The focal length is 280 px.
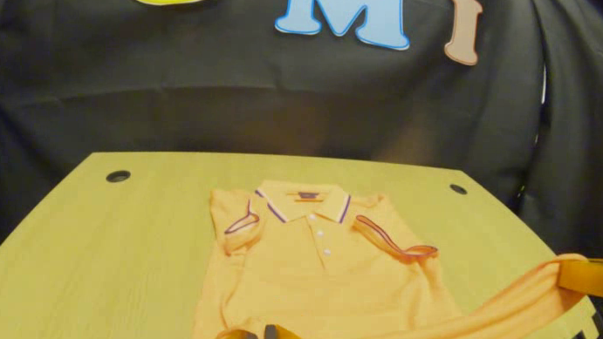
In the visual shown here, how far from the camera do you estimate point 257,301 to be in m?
0.295

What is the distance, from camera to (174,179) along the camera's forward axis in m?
0.561

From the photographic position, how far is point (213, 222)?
0.434 m

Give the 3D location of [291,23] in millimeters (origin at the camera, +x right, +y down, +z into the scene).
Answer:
(-11, -449, 661)

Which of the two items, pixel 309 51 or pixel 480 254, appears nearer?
pixel 480 254

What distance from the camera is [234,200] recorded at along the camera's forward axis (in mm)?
499

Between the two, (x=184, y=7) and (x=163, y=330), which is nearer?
(x=163, y=330)

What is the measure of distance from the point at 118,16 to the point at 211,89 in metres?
0.396

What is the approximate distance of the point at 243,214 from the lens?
45.5 centimetres

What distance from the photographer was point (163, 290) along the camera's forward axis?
280 mm

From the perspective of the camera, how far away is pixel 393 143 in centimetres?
83.8

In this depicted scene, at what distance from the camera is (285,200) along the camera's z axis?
521 mm

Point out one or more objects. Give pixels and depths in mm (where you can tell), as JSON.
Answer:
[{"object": "pale wood bench", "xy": [85, 294], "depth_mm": 236}, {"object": "hem", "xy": [486, 320]}, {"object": "collar", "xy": [303, 200], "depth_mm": 531}]

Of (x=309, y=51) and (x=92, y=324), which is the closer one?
(x=92, y=324)

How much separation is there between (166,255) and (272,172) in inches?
14.02

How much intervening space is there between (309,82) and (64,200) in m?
0.679

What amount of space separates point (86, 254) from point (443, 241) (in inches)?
24.08

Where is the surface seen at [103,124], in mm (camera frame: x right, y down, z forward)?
(-569, -174, 663)
